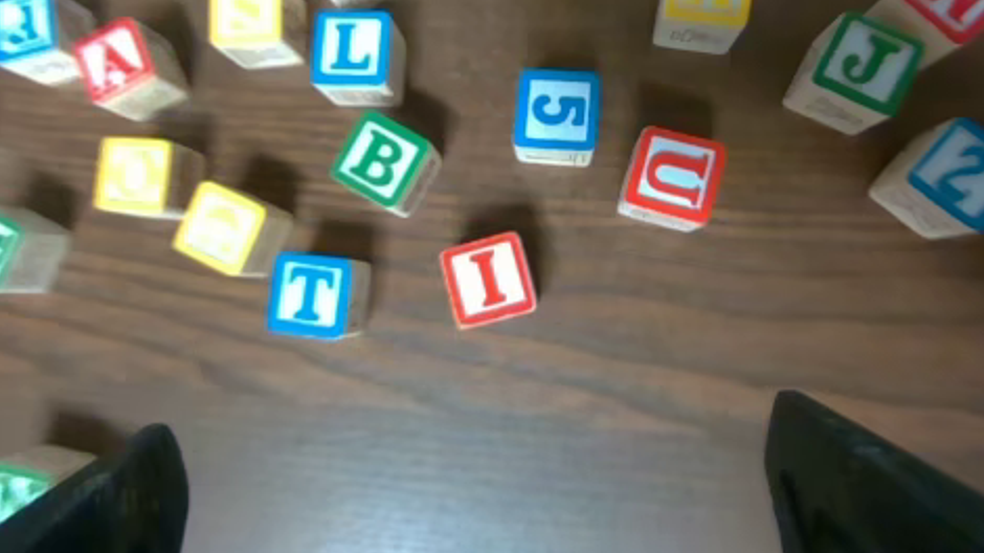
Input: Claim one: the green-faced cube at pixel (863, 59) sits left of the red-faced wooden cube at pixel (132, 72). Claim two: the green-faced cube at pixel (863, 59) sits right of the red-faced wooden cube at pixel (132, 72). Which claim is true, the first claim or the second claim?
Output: The second claim.
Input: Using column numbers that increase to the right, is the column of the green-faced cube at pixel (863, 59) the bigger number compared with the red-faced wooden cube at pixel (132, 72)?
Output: Yes.
